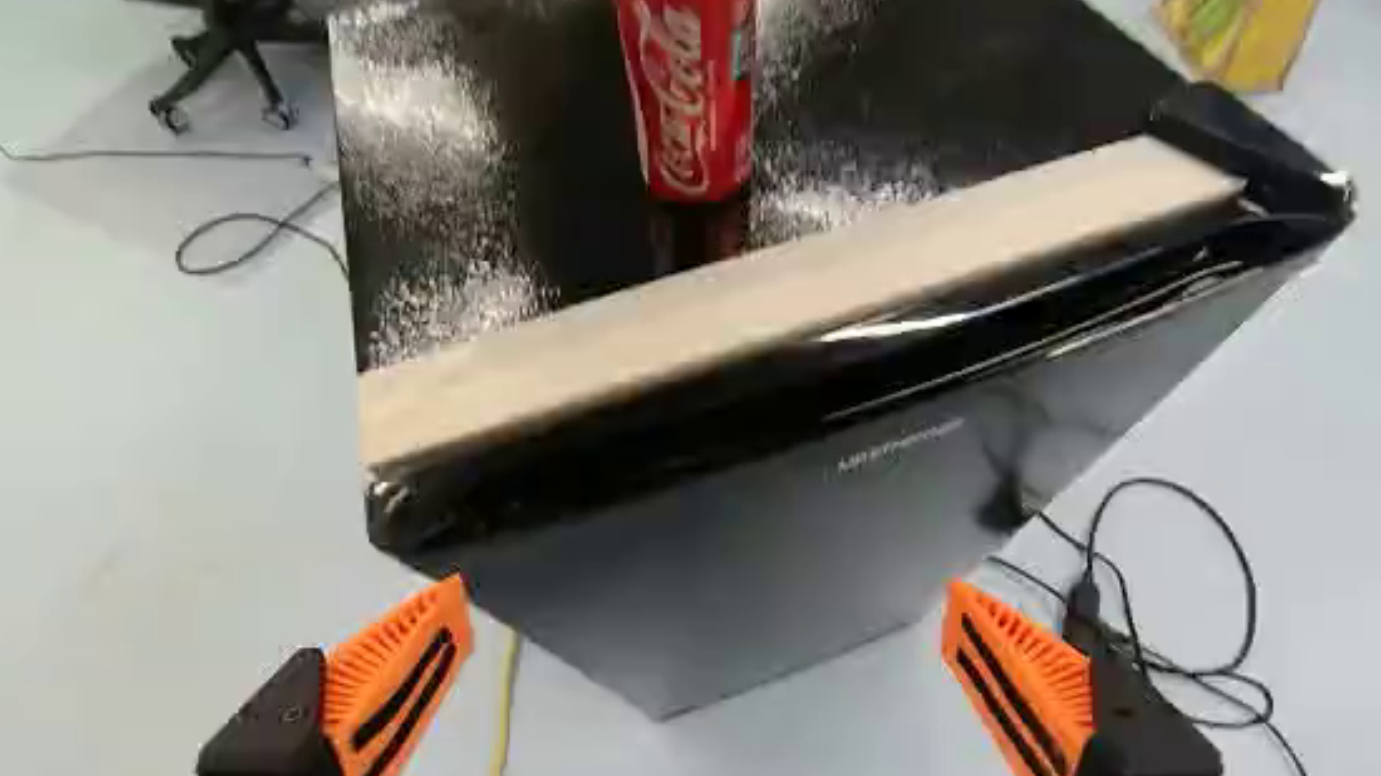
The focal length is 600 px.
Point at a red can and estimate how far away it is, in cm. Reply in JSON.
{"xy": [686, 66], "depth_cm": 25.0}
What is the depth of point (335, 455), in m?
1.179
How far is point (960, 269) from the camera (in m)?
0.279
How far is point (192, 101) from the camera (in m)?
1.819
